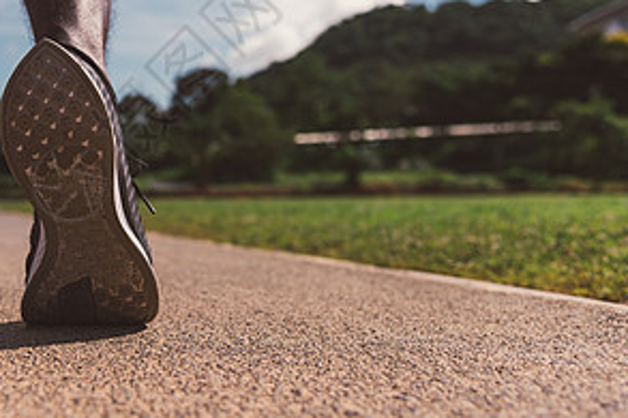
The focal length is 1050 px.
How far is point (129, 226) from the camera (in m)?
0.92
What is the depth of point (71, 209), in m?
0.90
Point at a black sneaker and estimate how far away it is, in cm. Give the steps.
Pixel: (76, 193)
Edge pixels: (43, 39), (101, 322)
Apparent size = √((101 − 43)² + (322 − 39)²) = 289 px
True size ≈ 24.9 cm
Distance from the camera = focal length × true size ÷ apparent size = 1050 × 24.9 ÷ 289 = 90.5 cm
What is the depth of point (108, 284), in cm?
92.1
